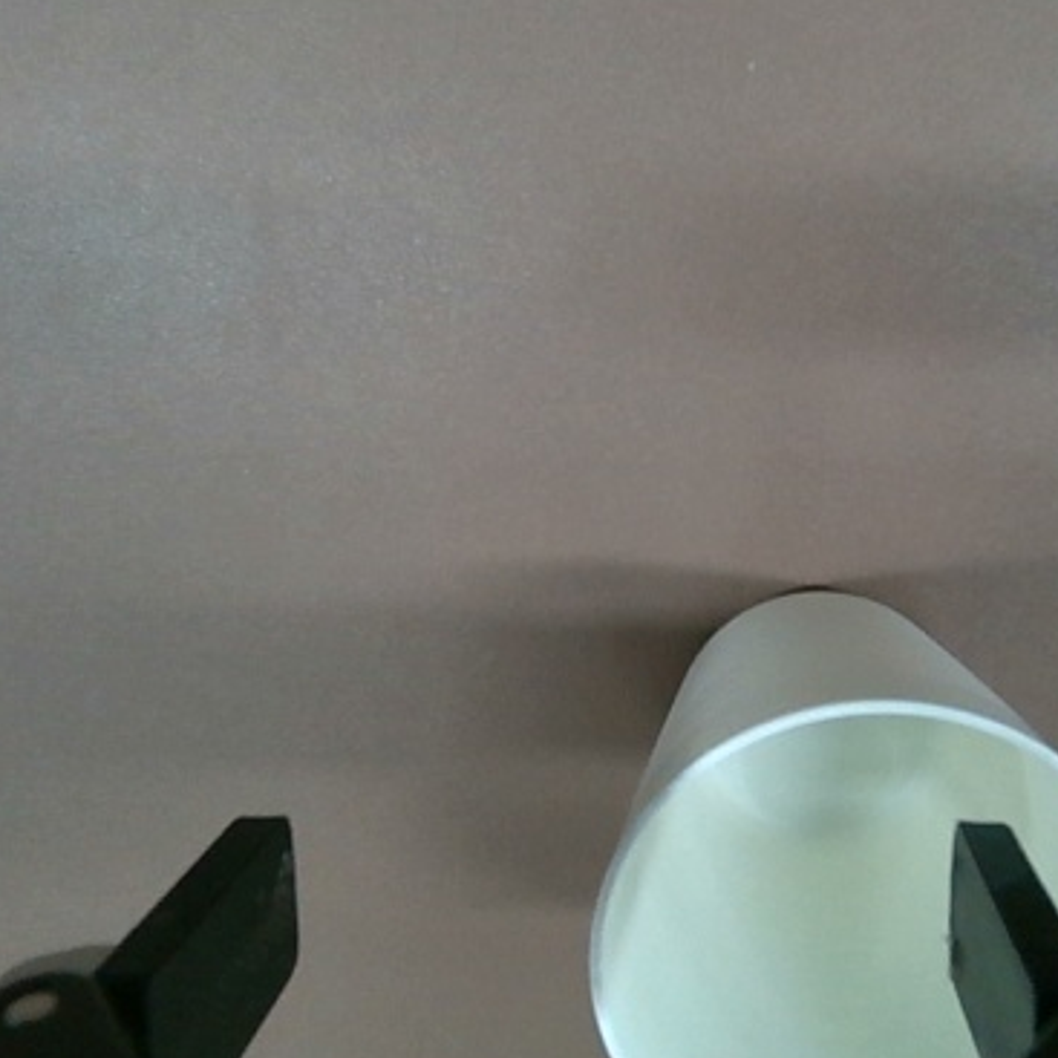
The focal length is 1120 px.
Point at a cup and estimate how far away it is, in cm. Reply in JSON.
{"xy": [776, 1001], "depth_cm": 18.8}
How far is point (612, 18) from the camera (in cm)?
20.8
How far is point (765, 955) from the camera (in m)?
0.20
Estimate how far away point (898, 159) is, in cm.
21.2
